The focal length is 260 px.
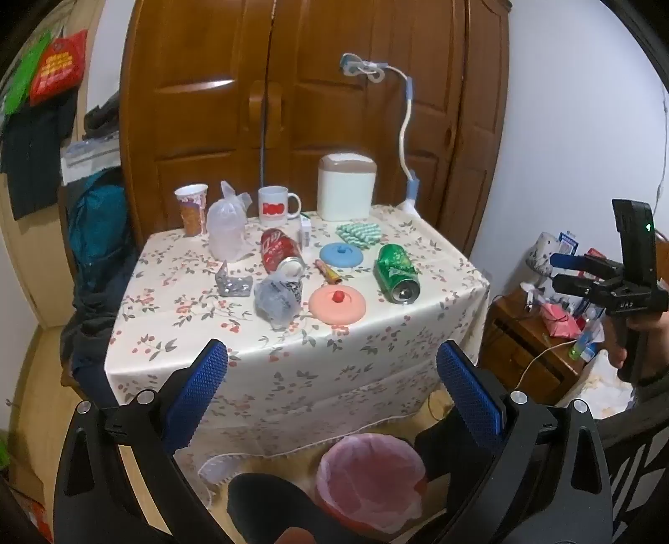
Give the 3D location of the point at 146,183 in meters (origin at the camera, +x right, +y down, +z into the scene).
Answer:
(-0.507, -0.249, 0.539)

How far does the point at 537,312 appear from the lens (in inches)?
32.97

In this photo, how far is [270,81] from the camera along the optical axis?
1.800 ft

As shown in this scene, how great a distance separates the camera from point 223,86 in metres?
0.510

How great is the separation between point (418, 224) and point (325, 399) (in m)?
0.517

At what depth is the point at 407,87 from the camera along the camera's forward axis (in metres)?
0.658

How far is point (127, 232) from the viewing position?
61.5cm

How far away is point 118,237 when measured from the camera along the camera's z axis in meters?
0.604

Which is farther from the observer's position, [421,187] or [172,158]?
[421,187]

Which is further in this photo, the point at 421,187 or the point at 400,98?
the point at 421,187

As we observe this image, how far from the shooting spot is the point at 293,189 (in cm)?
74.3

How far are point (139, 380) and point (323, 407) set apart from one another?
1.218 feet

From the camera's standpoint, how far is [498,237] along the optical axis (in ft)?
3.915

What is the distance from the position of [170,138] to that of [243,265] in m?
0.422

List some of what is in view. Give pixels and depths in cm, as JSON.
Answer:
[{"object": "red can", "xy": [282, 251], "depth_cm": 47.1}, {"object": "cream container", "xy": [345, 186], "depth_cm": 66.6}, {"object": "foil blister pack", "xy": [232, 284], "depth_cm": 44.1}, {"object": "paper cup", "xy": [192, 209], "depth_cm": 54.4}, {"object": "white mug", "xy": [274, 205], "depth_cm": 64.1}, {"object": "cluttered nightstand", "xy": [540, 331], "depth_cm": 75.5}]

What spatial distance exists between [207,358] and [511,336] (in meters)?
1.094

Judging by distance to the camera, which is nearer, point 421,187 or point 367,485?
point 367,485

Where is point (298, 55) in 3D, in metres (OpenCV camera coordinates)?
(-0.091, -0.611, 0.518)
